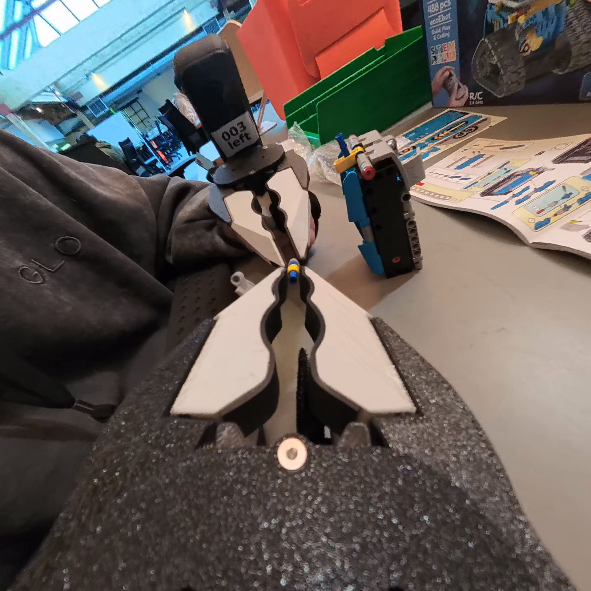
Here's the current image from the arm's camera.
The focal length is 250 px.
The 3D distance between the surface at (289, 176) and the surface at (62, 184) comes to 27 cm.
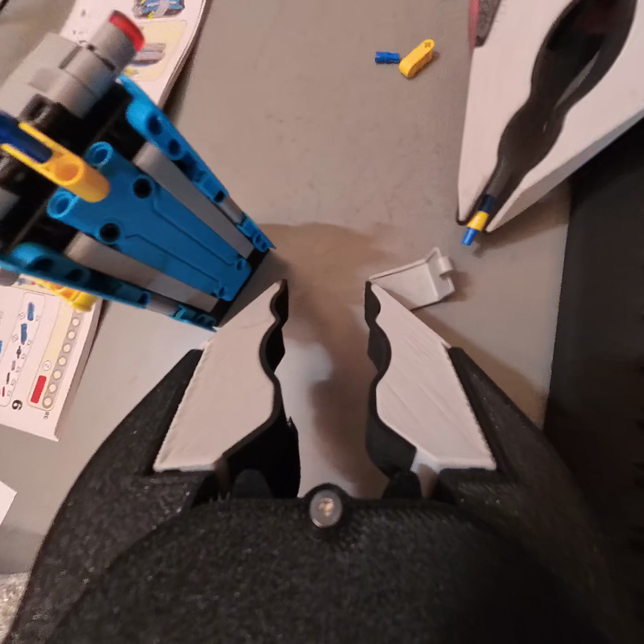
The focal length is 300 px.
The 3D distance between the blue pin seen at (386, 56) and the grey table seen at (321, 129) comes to 6 cm.
